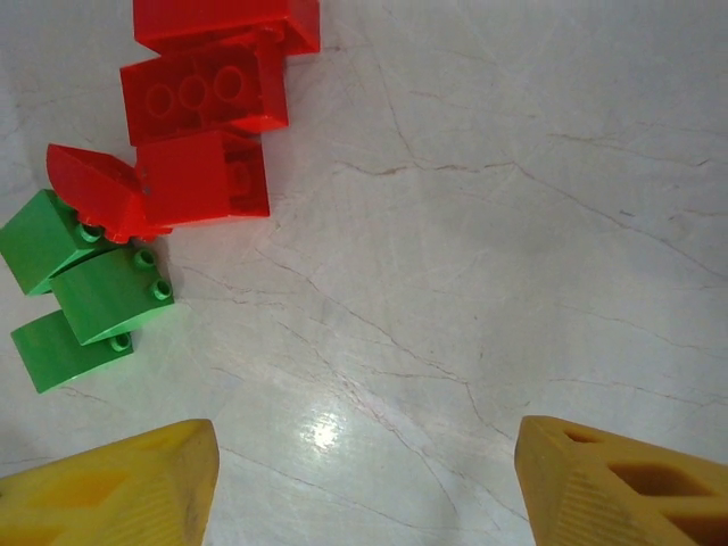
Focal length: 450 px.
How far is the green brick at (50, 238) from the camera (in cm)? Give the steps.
Physical span ≈ 3.3 cm
Opposite edges: (28, 203), (68, 266)
Span in the image = √((68 − 28)² + (266 − 203)²) = 75 px
Distance = focal length × physical span ÷ span in the image = 450 × 3.3 ÷ 75 = 19.8 cm
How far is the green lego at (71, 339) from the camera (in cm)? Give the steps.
Physical span ≈ 3.0 cm
Opposite edges: (59, 311), (86, 371)
Span in the image = √((86 − 59)² + (371 − 311)²) = 66 px
Distance = focal length × physical span ÷ span in the image = 450 × 3.0 ÷ 66 = 20.5 cm
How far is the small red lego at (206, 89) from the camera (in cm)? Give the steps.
Physical span ≈ 6.6 cm
Opposite edges: (125, 101), (283, 78)
Span in the image = √((283 − 125)² + (101 − 78)²) = 160 px
Distance = focal length × physical span ÷ span in the image = 450 × 6.6 ÷ 160 = 18.6 cm
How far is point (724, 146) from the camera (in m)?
0.145
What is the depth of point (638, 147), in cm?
15.2
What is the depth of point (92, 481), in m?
0.071
